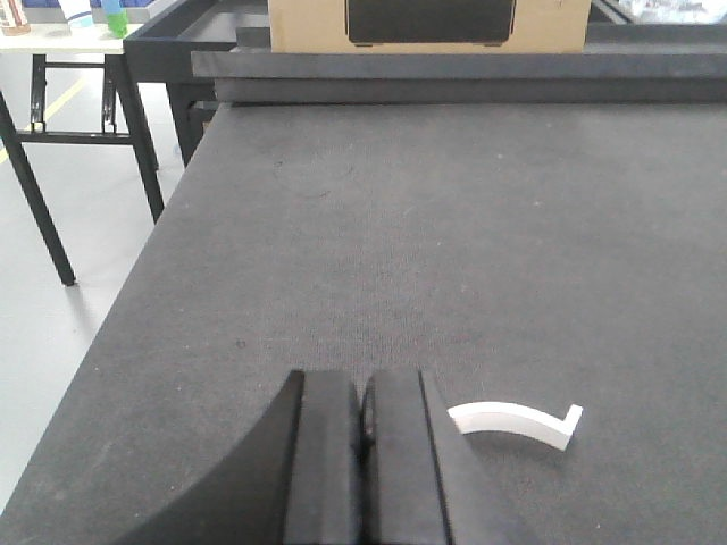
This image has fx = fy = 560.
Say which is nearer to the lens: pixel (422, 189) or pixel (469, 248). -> pixel (469, 248)
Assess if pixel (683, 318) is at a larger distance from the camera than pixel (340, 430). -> yes
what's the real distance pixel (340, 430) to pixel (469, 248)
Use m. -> 0.521m
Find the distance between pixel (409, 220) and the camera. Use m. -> 0.638m
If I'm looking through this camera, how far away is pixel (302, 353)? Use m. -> 0.478m
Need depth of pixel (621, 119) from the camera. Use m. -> 0.834m
